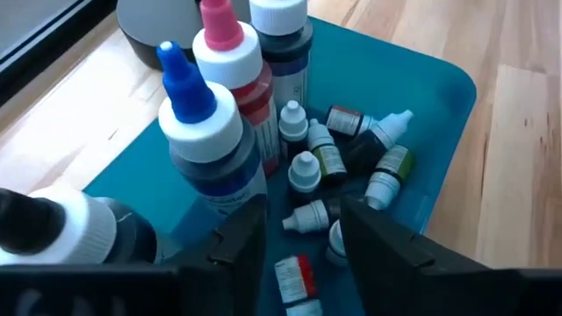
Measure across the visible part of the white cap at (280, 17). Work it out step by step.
Actual span ≈ 2.6 cm
Endpoints: (251, 17), (306, 17)
Span in pixels = 306 - 251 = 55 px
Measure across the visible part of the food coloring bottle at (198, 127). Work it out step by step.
Actual span ≈ 2.6 cm
Endpoints: (169, 145), (236, 105)
Span in pixels = sqrt((236 - 169)^2 + (145 - 105)^2) = 78 px
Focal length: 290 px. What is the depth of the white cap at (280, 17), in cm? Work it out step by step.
Distance = focal length * actual span / span in pixels = 290 * 2.6 / 55 = 13.7 cm
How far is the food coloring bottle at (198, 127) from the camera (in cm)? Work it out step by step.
Distance = focal length * actual span / span in pixels = 290 * 2.6 / 78 = 9.7 cm
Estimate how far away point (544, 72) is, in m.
0.23
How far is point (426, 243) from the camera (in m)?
0.07
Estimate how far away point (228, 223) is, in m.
0.08
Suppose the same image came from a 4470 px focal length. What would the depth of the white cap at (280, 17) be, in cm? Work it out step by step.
Distance = focal length * actual span / span in pixels = 4470 * 2.6 / 55 = 211.3 cm
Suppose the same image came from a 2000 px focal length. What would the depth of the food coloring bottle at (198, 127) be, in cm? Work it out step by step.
Distance = focal length * actual span / span in pixels = 2000 * 2.6 / 78 = 66.7 cm
